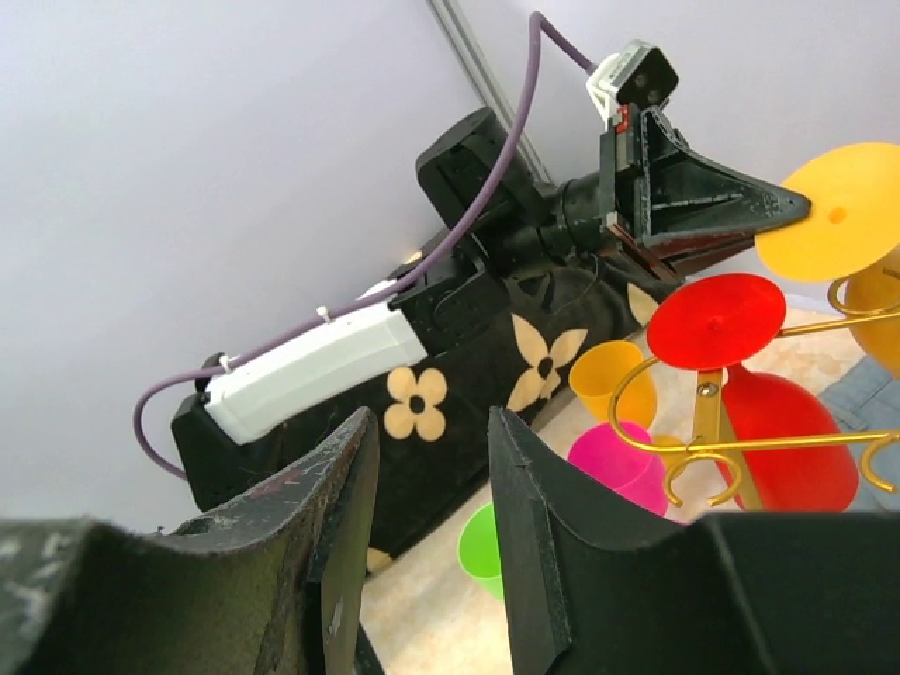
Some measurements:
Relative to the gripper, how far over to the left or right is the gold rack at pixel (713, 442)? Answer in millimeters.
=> right by 129 mm
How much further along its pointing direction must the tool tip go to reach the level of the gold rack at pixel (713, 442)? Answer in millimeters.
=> 50 mm
